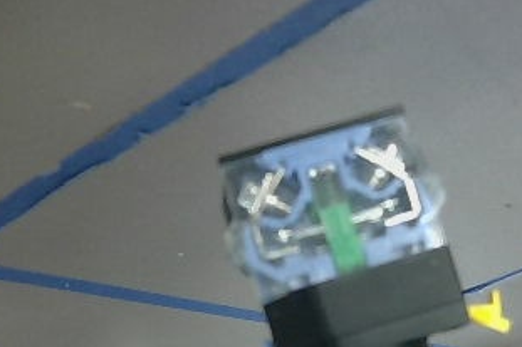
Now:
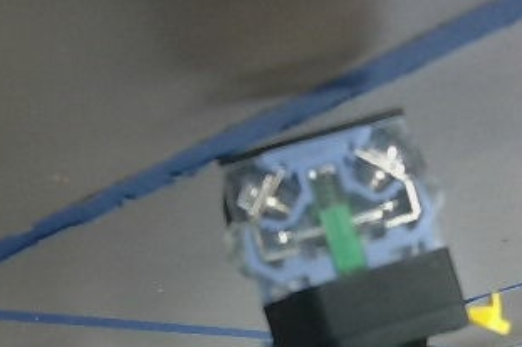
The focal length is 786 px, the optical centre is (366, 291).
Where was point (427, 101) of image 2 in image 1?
[410, 23]
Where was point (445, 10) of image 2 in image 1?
out of view
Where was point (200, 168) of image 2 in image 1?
[208, 98]
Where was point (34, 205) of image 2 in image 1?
[60, 138]
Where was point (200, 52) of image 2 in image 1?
out of view
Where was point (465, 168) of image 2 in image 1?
[457, 108]
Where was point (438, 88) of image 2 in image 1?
[419, 7]
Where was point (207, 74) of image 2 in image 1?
out of view
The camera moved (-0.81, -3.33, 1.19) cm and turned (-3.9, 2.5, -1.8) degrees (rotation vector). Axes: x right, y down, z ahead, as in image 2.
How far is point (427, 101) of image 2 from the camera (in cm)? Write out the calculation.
Same point in image 1: (410, 23)
Lens distortion: small
With the camera's turn undone = (410, 23) rotated by (3.9, -2.5, 1.8) degrees = (386, -37)
Shift in y = -37 − 101 = -138 px
Pixels from centre = -37 − 291 = -328 px
Depth = (focal length × move down − pixels from centre × move ahead) / shift = (786 × (-3.33) − (-328) × 1.19) / (-138) = (-2617.38 − (-390.32)) / (-138) = -2227.06 / (-138) = 16.1 cm
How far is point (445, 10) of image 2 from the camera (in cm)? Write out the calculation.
Same point in image 1: out of view, so can't triangulate
Depth by eye ≈ 13.0 cm
